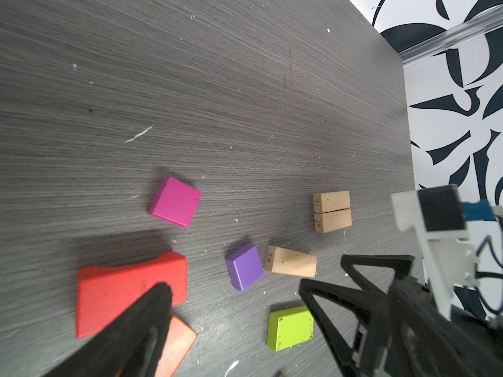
Is the red block seen at (x=109, y=287) or the lime green block seen at (x=292, y=322) located farther from the gripper's fingertips?

The lime green block

would the red block seen at (x=109, y=287) travel farther from the camera or closer to it on its way to the purple cube seen at (x=245, y=269)?

Farther

which way should the gripper go, right or left, to give the purple cube seen at (x=245, y=269) more room?

Right

For the magenta cube seen at (x=176, y=200) to reach the purple cube seen at (x=245, y=269), which vertical direction in the image does it need to move?

Down

left or right: which way does the magenta cube seen at (x=176, y=200) go to reach the lime green block seen at (x=292, y=322)?

Right

The orange block seen at (x=180, y=338) is fixed. To meet it, should the lime green block seen at (x=292, y=322) go farther from the camera or closer to the camera? Reply with one of those two words.

Closer

